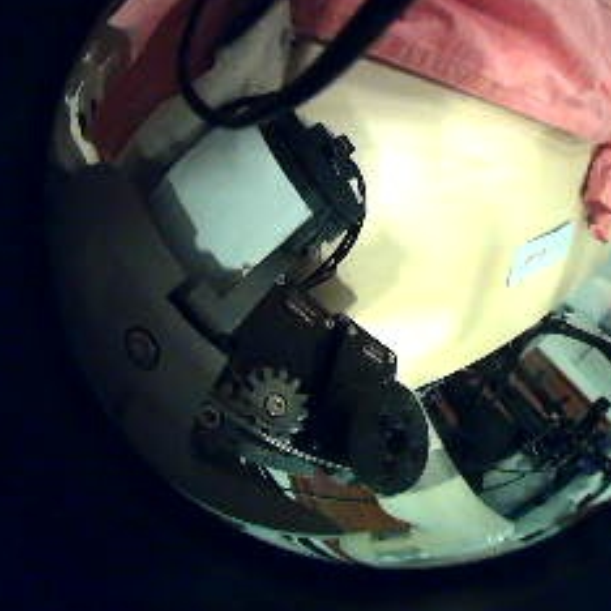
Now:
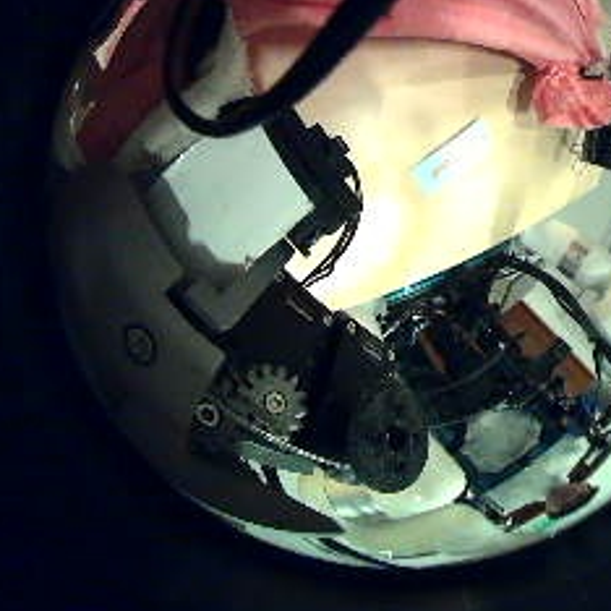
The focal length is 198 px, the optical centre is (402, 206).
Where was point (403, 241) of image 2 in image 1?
[476, 330]
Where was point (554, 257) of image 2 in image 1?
[594, 316]
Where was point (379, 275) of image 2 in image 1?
[439, 364]
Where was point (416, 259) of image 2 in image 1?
[481, 343]
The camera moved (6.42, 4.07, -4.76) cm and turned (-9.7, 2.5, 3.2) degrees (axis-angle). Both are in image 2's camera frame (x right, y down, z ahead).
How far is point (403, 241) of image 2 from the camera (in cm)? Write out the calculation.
Same point in image 1: (476, 330)
Lens distortion: too large to triangulate
Depth ≈ 22.1 cm
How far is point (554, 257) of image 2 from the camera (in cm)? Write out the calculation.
Same point in image 1: (594, 316)
Lens distortion: too large to triangulate
Depth ≈ 34.3 cm
